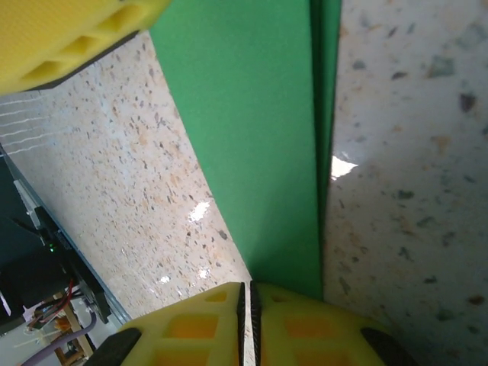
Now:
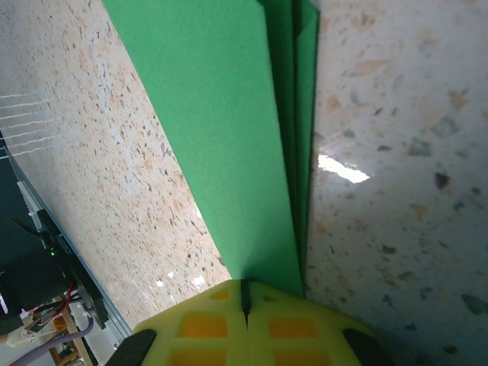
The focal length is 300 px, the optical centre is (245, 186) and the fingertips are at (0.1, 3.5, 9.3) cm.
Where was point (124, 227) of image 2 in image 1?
[121, 213]
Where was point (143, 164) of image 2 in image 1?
[137, 140]
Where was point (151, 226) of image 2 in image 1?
[148, 207]
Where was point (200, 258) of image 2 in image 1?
[200, 234]
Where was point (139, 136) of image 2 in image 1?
[132, 109]
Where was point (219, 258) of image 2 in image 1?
[221, 232]
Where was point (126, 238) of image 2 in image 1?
[124, 224]
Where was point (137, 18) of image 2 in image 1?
out of view
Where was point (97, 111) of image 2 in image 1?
[87, 89]
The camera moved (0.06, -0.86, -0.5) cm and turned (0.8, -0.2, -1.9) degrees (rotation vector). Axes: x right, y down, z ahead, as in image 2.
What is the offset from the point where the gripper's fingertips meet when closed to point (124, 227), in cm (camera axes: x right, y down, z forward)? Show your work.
Match in image 1: (121, 213)
Lens distortion: small
With the camera's turn undone = (121, 213) rotated by (-0.8, 0.2, 1.9) degrees = (121, 213)
Shift in y = 213 - 227 = -14 px
Pixels from centre = 213 - 186 = 27 px
Depth = (focal length * move down - pixels from centre * move ahead) / shift = (300 * (-0.86) - 27 * (-0.5)) / (-14) = (-258 - (-13.5)) / (-14) = -244.5 / (-14) = 17.5 cm
Right of the camera = (x - centre x) * depth / focal length = (124 - 245) * 17.5 / 300 = -7.1 cm
Down from the camera = (y - centre y) * depth / focal length = (227 - 186) * 17.5 / 300 = 2.4 cm
Offset = (right, down, depth) - fingertips = (-7.1, 2.4, 17.5) - (0.1, 3.5, 9.3) = (-7.2, -1.1, 8.2) cm
Would closing now pinch that exact spot? no
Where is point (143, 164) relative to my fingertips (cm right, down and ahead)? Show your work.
Match in image 1: (137, 140)
Lens distortion: small
With the camera's turn undone = (137, 140) rotated by (-0.8, 0.2, 1.9) degrees = (140, 141)
Shift in y = 141 - 164 = -23 px
Pixels from centre = 141 - 186 = -45 px
Depth = (focal length * move down - pixels from centre * move ahead) / shift = (300 * (-0.86) - (-45) * (-0.5)) / (-23) = (-258 - 22.5) / (-23) = -280.5 / (-23) = 12.2 cm
Right of the camera = (x - centre x) * depth / focal length = (143 - 245) * 12.2 / 300 = -4.1 cm
Down from the camera = (y - centre y) * depth / focal length = (164 - 186) * 12.2 / 300 = -0.9 cm
Offset = (right, down, depth) - fingertips = (-4.1, -0.9, 12.2) - (0.1, 3.5, 9.3) = (-4.2, -4.4, 2.9) cm
Would closing now pinch that exact spot? no
